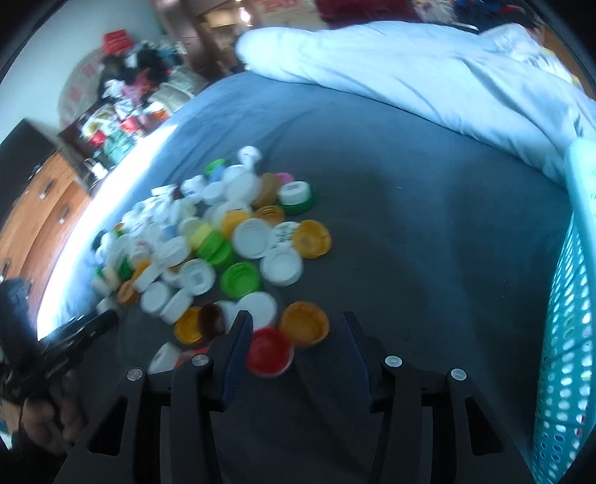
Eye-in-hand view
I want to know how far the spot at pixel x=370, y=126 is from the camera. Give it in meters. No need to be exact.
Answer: 0.29 meters
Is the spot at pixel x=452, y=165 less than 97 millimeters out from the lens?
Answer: No
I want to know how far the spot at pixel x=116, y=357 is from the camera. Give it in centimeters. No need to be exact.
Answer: 17 centimeters
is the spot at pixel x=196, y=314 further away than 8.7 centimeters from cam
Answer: Yes
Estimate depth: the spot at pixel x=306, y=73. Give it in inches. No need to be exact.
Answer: 17 inches
